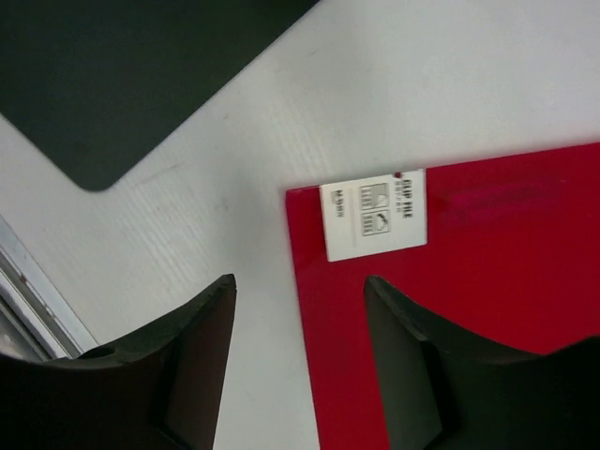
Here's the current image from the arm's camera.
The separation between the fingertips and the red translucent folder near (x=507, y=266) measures 212 millimetres.
